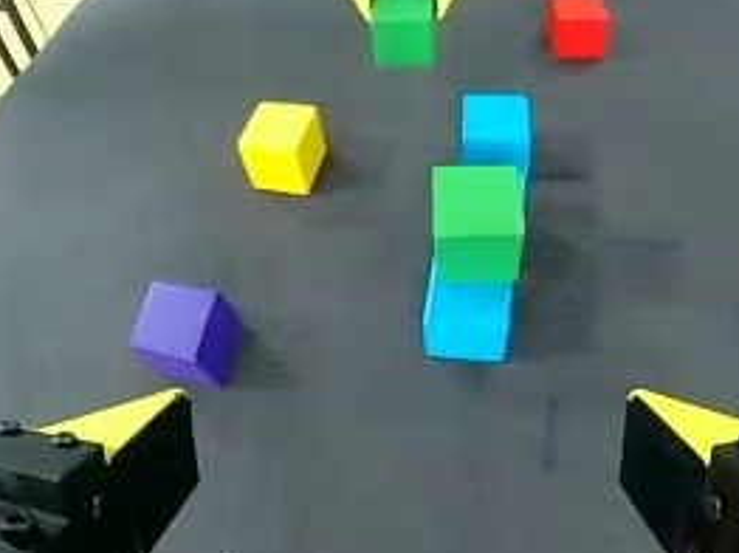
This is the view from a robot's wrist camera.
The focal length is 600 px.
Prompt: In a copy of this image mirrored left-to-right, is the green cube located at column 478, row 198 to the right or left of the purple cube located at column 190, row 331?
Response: Left

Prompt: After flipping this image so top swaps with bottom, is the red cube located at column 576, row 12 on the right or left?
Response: Right

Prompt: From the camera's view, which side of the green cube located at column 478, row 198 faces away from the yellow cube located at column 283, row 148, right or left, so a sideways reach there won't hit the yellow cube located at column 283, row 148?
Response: Right

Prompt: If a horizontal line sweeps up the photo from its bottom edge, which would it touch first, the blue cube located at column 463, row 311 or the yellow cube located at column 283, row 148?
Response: The blue cube

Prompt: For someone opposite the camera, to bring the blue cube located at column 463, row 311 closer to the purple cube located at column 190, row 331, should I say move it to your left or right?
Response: Right

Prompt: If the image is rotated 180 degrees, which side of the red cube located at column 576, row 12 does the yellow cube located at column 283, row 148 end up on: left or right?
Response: Right

